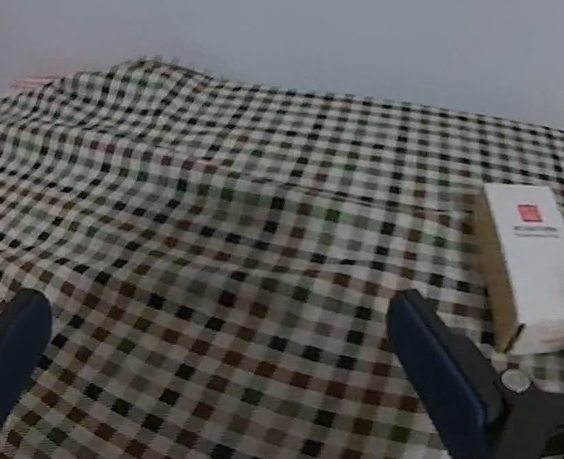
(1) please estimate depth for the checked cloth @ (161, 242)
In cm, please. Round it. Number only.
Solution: 19
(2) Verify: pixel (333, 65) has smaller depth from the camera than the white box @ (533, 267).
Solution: No.
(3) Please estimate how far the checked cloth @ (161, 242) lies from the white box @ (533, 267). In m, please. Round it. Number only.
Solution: 0.17
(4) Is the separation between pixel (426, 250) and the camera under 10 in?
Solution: Yes.
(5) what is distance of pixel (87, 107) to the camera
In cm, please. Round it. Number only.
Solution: 28
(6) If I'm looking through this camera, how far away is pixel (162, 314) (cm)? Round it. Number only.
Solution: 17
